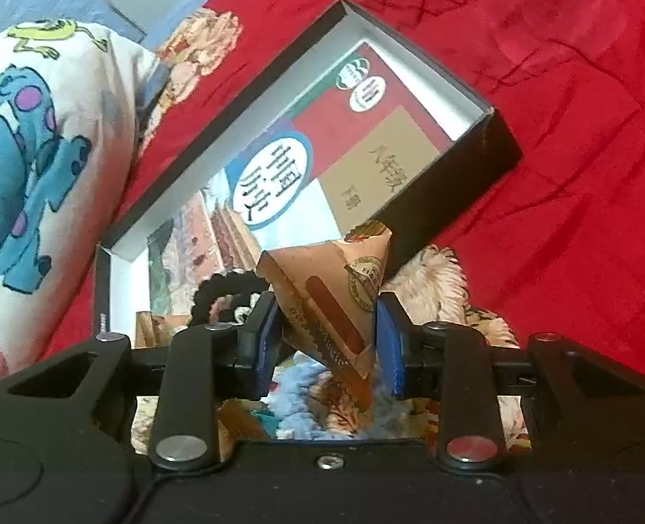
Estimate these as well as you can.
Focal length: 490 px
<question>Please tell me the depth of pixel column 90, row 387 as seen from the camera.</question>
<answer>7.3 centimeters, roughly.</answer>
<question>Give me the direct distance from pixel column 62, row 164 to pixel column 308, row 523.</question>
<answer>approx 54.9 centimeters</answer>
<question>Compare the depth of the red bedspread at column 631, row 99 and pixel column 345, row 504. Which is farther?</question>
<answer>I'd go with the red bedspread at column 631, row 99.</answer>
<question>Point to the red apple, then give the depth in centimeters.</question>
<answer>There isn't a red apple in this view.</answer>
